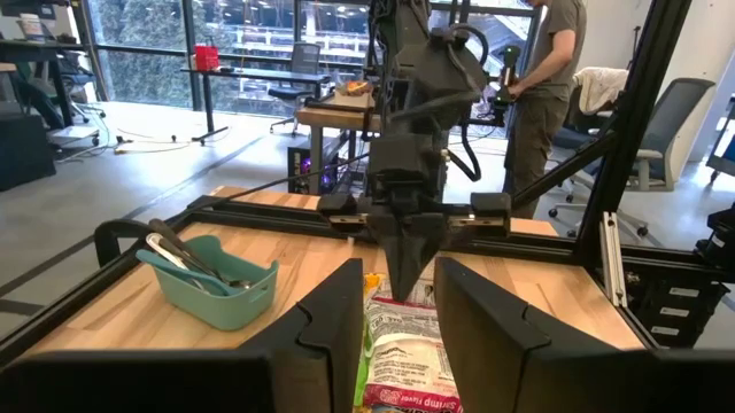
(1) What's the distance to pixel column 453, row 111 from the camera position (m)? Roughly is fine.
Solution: About 0.33 m.
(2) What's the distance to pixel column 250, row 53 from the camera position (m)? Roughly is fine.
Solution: About 4.42 m.
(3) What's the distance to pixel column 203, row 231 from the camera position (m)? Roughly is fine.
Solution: About 0.67 m.
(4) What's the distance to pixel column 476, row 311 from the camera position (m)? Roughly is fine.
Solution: About 0.08 m.
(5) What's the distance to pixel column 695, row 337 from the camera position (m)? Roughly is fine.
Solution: About 0.66 m.
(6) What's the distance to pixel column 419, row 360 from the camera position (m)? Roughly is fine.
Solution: About 0.27 m.
